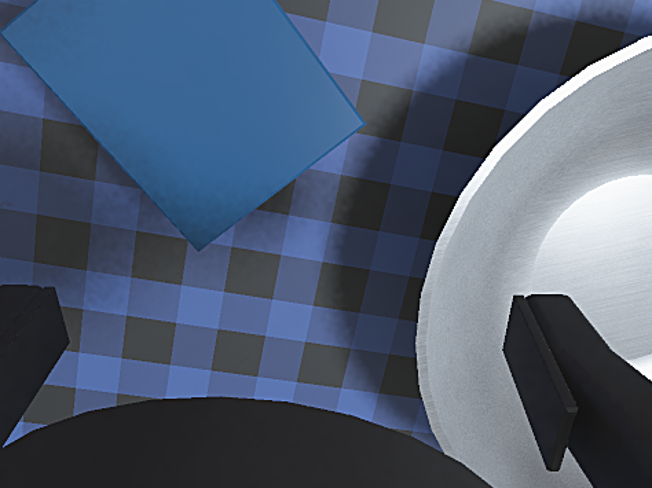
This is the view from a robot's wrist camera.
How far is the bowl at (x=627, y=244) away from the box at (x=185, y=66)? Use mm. 164 millimetres
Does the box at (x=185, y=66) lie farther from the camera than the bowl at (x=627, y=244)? nope
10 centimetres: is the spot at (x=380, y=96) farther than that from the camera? yep
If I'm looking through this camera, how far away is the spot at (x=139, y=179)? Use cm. 14.7 centimetres
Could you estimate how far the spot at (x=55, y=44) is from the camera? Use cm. 13.5 centimetres
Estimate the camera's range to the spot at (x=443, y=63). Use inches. 7.0 inches
